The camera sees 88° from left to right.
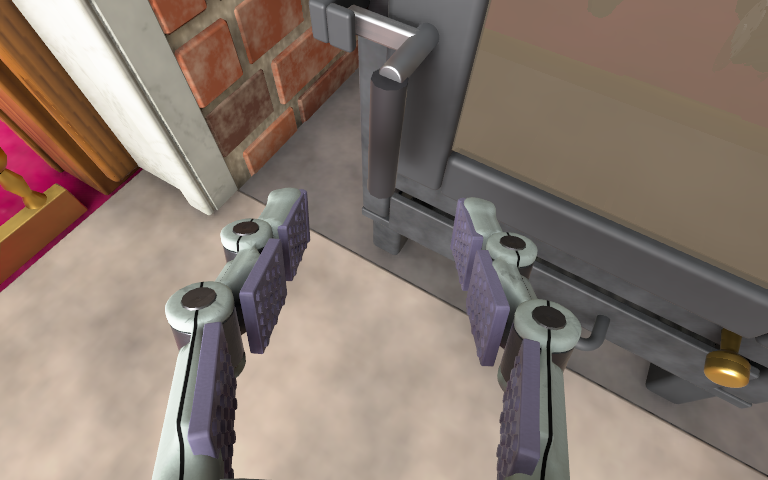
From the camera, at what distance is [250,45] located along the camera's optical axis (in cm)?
41.9

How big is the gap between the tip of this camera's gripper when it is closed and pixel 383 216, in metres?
0.257

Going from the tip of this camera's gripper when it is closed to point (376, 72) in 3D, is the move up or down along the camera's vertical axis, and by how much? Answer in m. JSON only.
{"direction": "up", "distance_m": 0.076}

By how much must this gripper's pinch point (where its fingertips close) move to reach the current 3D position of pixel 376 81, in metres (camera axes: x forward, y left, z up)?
(0.035, 0.002, 0.070)

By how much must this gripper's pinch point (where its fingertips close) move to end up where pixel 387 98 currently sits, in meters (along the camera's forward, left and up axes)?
(0.036, -0.003, 0.063)

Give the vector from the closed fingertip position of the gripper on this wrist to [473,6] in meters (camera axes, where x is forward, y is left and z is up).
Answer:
(0.033, -0.040, 0.102)

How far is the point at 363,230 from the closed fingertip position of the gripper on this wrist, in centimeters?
34.9

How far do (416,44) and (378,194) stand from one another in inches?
3.26

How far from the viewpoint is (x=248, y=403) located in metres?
0.387

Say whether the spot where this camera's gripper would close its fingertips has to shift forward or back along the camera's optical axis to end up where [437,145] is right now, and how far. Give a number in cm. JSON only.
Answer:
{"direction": "forward", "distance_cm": 10.9}

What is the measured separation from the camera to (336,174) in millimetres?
529

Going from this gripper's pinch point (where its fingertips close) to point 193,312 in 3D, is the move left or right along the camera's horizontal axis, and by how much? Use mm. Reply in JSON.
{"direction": "left", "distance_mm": 42}

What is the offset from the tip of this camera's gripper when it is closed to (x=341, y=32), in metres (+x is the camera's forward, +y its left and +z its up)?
(0.052, 0.019, 0.101)

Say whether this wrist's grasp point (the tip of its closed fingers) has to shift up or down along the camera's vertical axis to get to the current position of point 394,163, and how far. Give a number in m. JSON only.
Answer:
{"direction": "up", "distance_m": 0.042}

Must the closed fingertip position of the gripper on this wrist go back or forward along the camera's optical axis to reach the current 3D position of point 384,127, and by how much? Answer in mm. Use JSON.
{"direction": "forward", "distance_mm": 50}

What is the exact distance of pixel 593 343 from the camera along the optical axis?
1.007 feet

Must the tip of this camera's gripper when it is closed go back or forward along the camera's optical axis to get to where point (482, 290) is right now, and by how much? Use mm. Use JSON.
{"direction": "back", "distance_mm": 29}

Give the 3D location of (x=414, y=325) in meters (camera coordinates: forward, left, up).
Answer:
(0.430, -0.033, -0.092)
